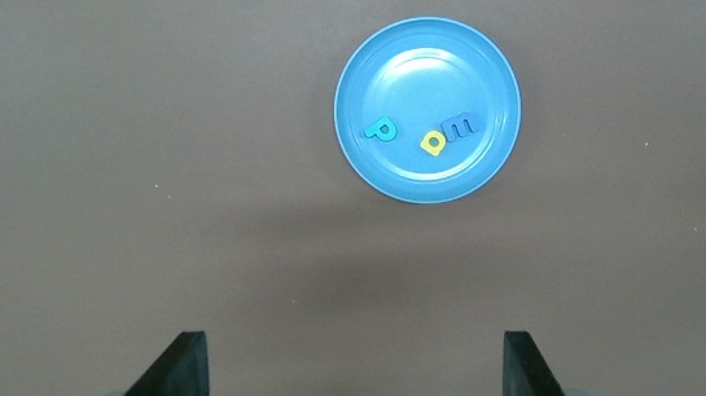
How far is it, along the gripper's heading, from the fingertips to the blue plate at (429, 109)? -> 392 mm.
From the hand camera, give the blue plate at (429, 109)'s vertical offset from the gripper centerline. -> Up: 76 mm.
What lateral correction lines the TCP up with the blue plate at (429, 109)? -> Right: 54 mm.
